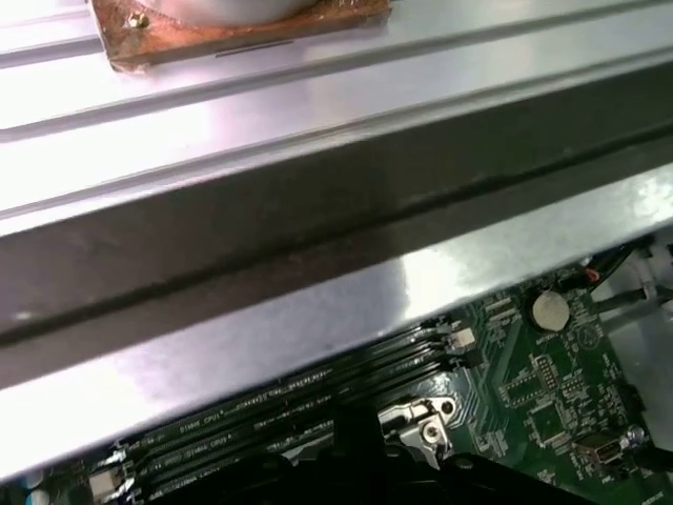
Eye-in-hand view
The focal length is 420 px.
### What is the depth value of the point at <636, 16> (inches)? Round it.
About 11 in.

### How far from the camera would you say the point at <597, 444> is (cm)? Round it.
I'd estimate 19 cm.

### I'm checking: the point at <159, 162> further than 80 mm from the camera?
yes

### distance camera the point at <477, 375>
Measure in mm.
The depth is 194 mm.

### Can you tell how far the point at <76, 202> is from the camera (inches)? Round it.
Roughly 8 in from the viewpoint.

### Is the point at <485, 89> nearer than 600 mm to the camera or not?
yes

